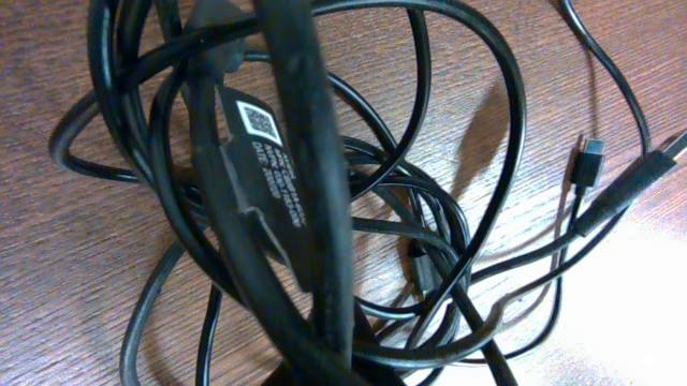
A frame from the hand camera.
**In this photo, does the spot at (x=584, y=192) lie less than 0.1 metres from the point the shot was taken from?
[A] Yes
[B] No**
[B] No

**Need to know the nearer one: the spot at (x=28, y=247) or the spot at (x=642, y=82).
[A] the spot at (x=642, y=82)
[B] the spot at (x=28, y=247)**
[B] the spot at (x=28, y=247)

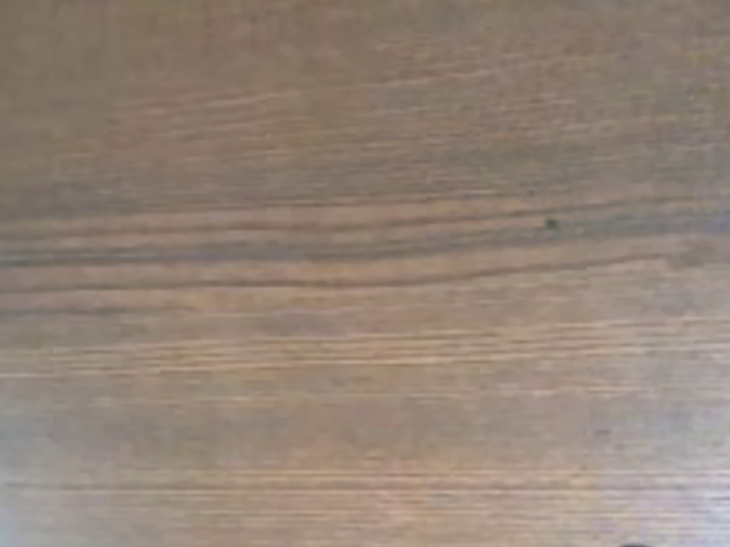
**In this photo, does the spot at (x=38, y=51) lie less than 0.7 metres from the point the shot was taken from?
[A] Yes
[B] No**
[A] Yes

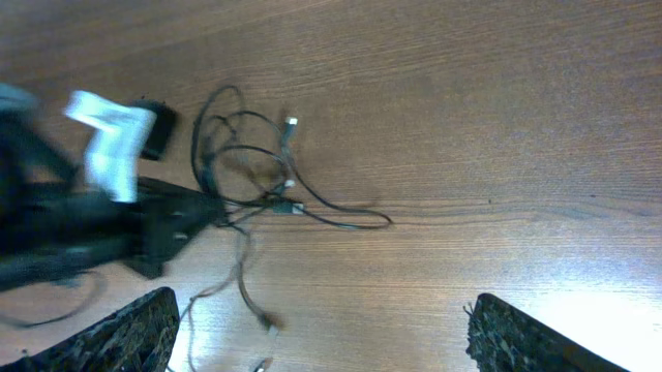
**In this photo, does the spot at (x=359, y=83) lie less than 0.6 metres from the point the shot was taken from?
[A] Yes
[B] No**
[A] Yes

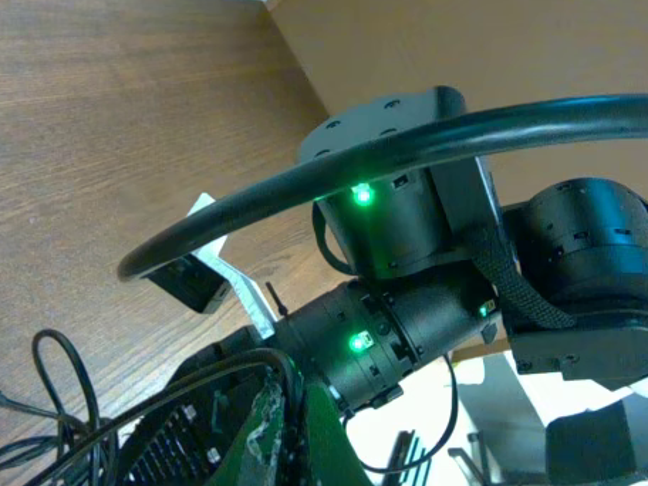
**In this photo, does the spot at (x=434, y=284) lie less than 0.4 metres from the point the shot was taken from?
[A] Yes
[B] No**
[A] Yes

